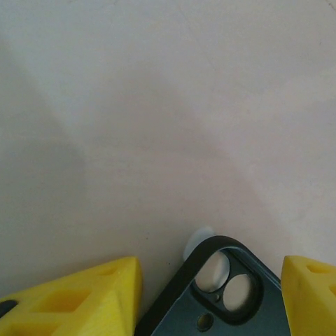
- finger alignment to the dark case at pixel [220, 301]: right 0.4cm; down 2.6cm
